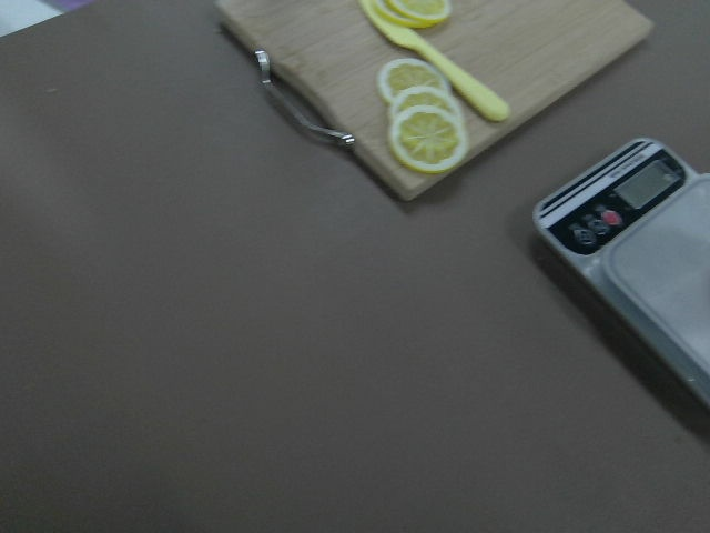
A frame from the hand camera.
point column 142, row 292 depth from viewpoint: 0.335 m
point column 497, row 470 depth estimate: 0.310 m
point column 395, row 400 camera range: 0.322 m
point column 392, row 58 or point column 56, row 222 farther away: point column 392, row 58
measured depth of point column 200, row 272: 0.345 m
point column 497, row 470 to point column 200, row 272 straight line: 0.226 m
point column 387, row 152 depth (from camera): 0.384 m
